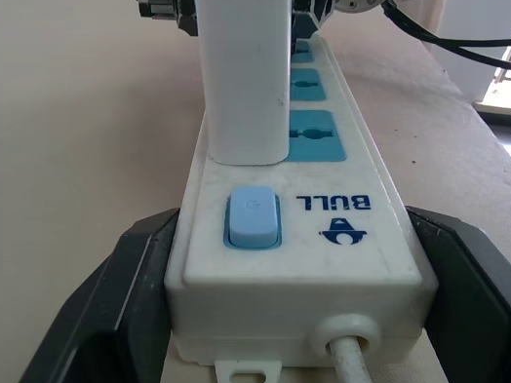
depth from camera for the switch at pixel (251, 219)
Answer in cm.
The camera is 8.6cm from the switch at pixel (251, 219).
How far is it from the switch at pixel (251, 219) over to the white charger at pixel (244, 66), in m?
Straight line: 0.037m.
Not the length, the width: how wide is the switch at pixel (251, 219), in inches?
Just about 0.5in.
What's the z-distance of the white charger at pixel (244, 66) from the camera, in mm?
I'd say 92mm.
